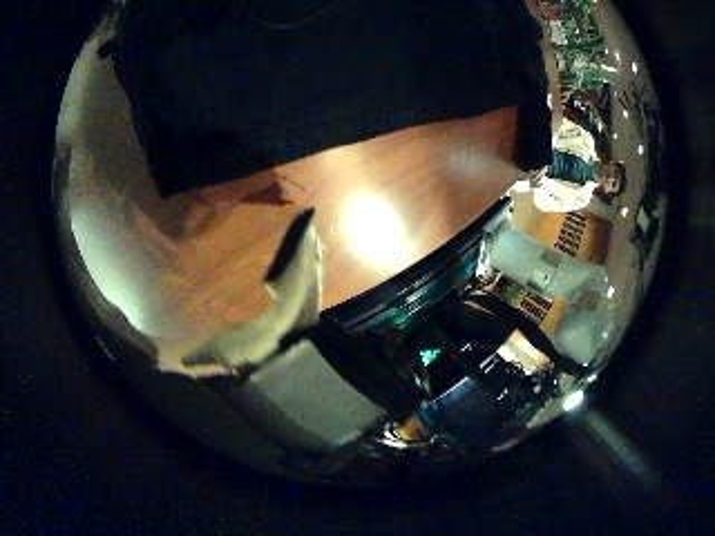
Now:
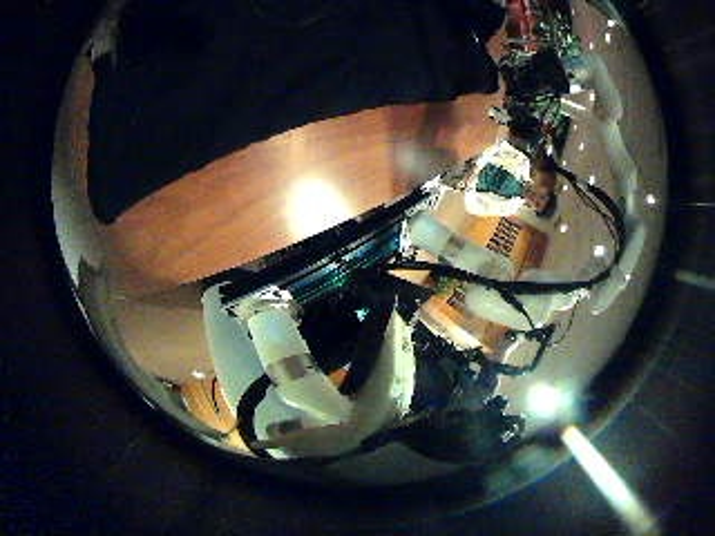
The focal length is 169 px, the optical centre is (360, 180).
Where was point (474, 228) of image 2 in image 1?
[543, 228]
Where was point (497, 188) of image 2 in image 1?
[566, 174]
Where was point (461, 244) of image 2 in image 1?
[555, 262]
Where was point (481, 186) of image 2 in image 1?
[551, 173]
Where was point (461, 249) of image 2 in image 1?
[555, 267]
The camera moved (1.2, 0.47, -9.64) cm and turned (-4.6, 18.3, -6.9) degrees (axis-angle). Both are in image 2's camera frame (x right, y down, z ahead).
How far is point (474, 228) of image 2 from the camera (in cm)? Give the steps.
Match in image 1: (543, 228)
Lens distortion: too large to triangulate
Depth ≈ 415.4 cm
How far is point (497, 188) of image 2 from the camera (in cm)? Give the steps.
Match in image 1: (566, 174)
Lens distortion: too large to triangulate
Depth ≈ 94.8 cm
